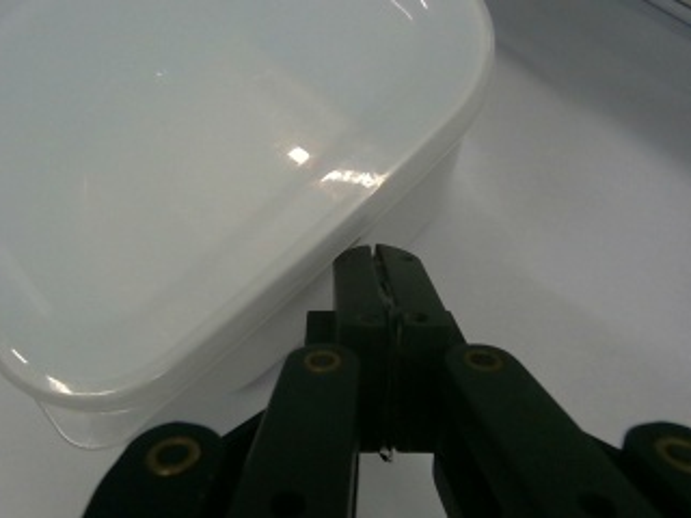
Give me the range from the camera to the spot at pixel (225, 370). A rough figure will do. 150 millimetres
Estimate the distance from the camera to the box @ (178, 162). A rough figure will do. 165 millimetres
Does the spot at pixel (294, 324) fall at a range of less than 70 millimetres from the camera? No
